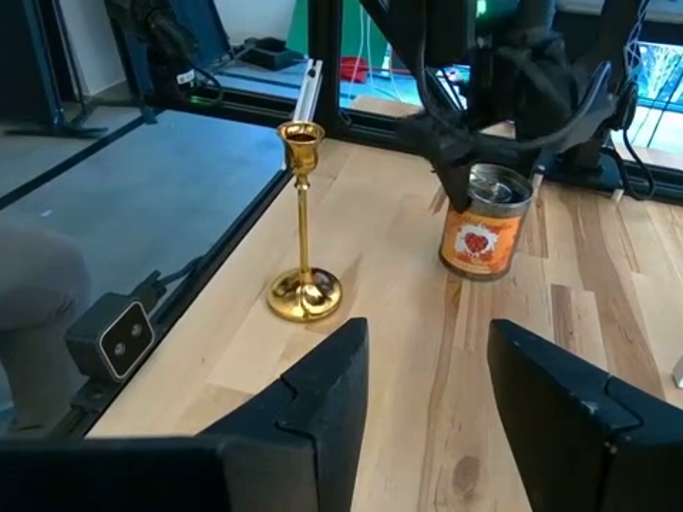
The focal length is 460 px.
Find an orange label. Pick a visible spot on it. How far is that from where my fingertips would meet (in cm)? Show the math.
Where the fingertips would meet: pixel (437, 334), depth: about 10.9 cm
Orange label: pixel (477, 243), depth: about 43.4 cm
Ahead = object depth - fingertip depth = 43.4 - 10.9 = 32.5 cm
Right of the fingertips: about 6.9 cm
Down from the fingertips: about -3.0 cm
Total distance = sqrt(ahead^2 + right^2 + down^2) = sqrt(32.5^2 + 6.9^2 + (-3.0)^2) = 33.4 cm
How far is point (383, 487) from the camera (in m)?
0.30
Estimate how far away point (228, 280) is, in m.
0.43
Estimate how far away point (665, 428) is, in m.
0.06
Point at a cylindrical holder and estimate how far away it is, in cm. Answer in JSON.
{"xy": [306, 290], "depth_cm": 40.6}
